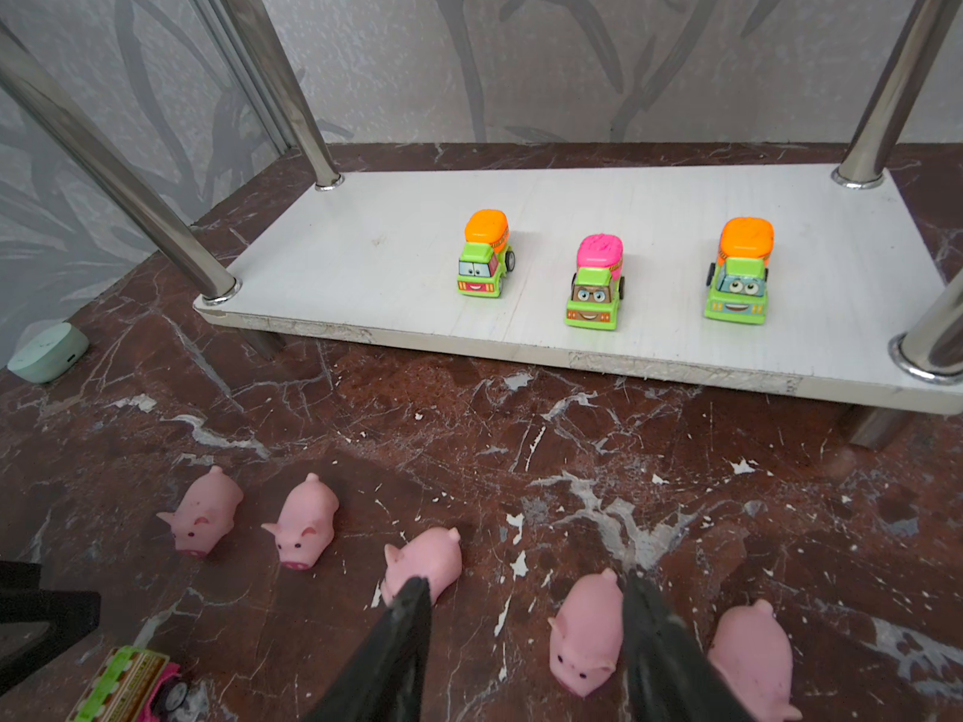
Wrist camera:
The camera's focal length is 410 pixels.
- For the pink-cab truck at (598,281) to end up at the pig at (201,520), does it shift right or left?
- left
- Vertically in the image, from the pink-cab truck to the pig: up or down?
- down
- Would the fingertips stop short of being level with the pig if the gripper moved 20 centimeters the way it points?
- nope
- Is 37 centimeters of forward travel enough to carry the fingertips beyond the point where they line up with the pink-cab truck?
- yep
